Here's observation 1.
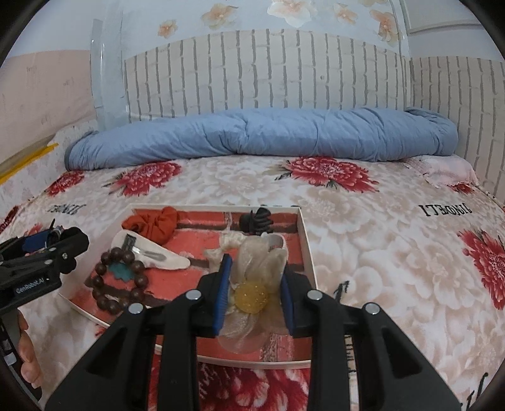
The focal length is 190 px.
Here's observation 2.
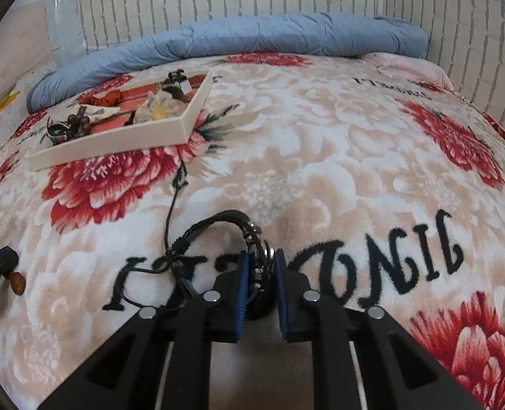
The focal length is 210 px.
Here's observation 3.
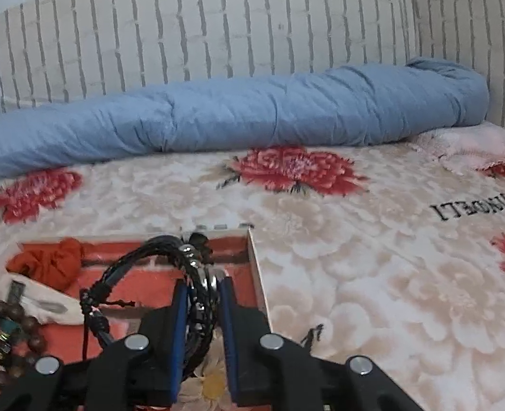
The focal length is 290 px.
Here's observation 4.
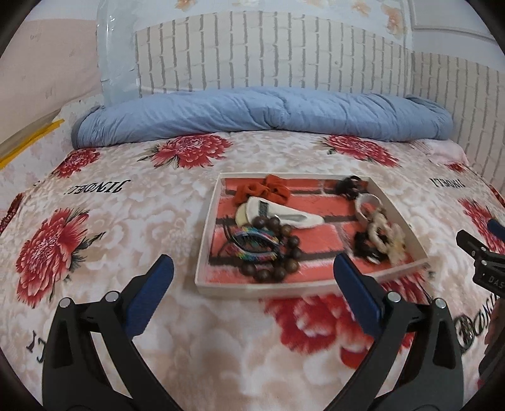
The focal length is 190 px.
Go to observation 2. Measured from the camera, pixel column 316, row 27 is 54.8cm away.
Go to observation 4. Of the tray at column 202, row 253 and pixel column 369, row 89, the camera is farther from pixel column 369, row 89.
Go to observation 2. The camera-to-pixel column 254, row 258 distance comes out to 12.2cm.
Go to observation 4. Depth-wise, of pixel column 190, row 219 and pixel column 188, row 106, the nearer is pixel column 190, row 219.
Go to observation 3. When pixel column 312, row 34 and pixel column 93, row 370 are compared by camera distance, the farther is pixel column 312, row 34.
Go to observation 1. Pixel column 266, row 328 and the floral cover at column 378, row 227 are 29.0cm apart.
